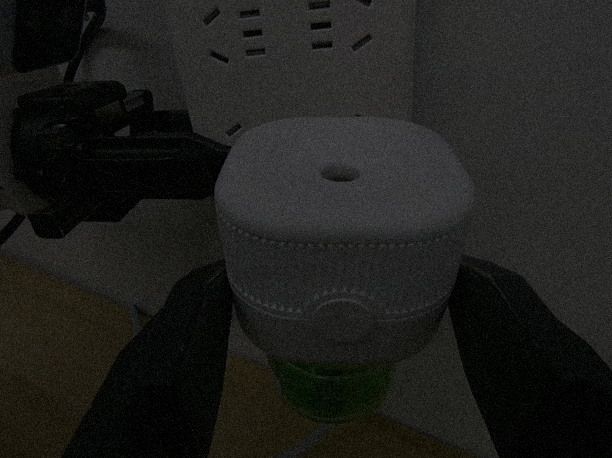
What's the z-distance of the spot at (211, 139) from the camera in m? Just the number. 0.154
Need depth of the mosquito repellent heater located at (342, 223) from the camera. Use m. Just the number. 0.070
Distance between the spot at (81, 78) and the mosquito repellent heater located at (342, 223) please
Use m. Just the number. 0.280
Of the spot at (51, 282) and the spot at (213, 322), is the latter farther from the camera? no
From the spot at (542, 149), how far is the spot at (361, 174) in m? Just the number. 0.124
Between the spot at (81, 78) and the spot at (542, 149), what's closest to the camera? spot at (542, 149)
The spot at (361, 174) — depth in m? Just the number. 0.085
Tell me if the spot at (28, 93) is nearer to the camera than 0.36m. yes
